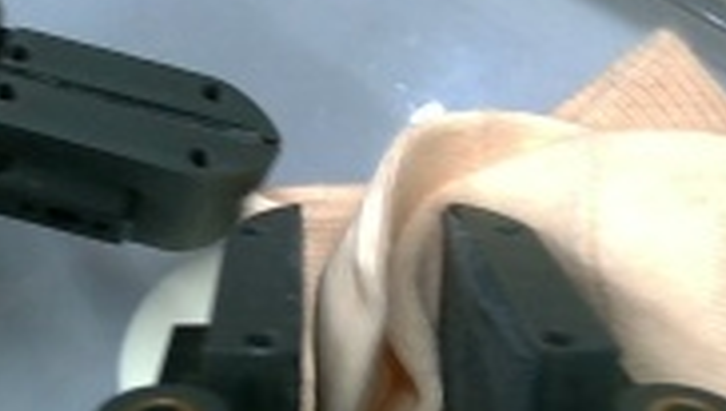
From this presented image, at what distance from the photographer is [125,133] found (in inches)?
4.54

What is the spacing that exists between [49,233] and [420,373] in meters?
0.10

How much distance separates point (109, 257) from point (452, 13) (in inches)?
3.06

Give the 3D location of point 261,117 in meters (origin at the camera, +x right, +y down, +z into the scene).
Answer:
(-0.015, -0.013, 0.125)

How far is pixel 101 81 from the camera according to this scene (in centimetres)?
11.9

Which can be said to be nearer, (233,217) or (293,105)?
(233,217)

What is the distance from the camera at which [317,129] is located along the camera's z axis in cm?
15.8

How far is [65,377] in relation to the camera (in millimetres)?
150

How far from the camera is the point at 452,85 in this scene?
0.15 metres

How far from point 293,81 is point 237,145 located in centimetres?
4.7

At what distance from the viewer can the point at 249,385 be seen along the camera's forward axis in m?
0.07

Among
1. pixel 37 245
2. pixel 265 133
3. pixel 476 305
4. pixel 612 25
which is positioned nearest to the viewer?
pixel 476 305

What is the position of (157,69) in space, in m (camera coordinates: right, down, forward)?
(-0.030, -0.019, 0.123)

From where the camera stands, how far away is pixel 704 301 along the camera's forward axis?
0.08 metres

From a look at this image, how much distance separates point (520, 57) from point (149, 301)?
7.5cm

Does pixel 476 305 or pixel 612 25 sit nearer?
pixel 476 305

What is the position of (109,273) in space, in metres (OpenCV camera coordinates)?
(-0.047, 0.013, 0.157)

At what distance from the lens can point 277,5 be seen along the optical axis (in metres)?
0.18

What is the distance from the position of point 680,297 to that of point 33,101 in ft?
0.27

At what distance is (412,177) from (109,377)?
7.9 centimetres

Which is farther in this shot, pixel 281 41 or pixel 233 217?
pixel 281 41

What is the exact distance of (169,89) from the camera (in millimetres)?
122

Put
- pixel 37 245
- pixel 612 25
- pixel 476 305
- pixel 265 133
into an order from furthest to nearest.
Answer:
pixel 37 245 > pixel 612 25 > pixel 265 133 > pixel 476 305
